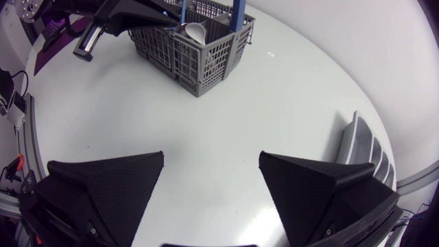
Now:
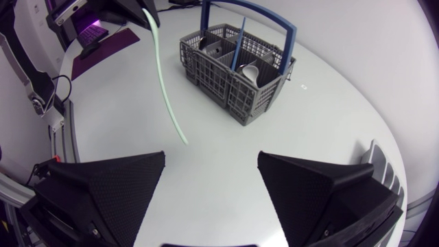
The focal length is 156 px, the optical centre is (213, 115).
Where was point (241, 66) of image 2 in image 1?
[182, 25]
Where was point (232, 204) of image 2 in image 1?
[187, 190]
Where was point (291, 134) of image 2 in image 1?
[256, 104]
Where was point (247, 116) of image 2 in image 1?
[196, 84]
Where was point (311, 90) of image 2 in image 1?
[278, 56]
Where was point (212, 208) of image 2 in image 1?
[165, 196]
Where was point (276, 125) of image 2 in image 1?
[237, 94]
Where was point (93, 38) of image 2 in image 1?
[55, 29]
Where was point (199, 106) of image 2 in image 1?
[148, 80]
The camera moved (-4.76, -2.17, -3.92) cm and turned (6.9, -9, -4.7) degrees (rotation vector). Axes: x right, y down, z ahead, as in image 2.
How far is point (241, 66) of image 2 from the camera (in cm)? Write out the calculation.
Match in image 1: (182, 25)
Lens distortion: too large to triangulate
Estimated depth ≈ 24.3 cm
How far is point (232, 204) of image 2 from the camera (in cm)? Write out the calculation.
Match in image 1: (187, 190)
Lens distortion: too large to triangulate
Estimated depth ≈ 23.7 cm
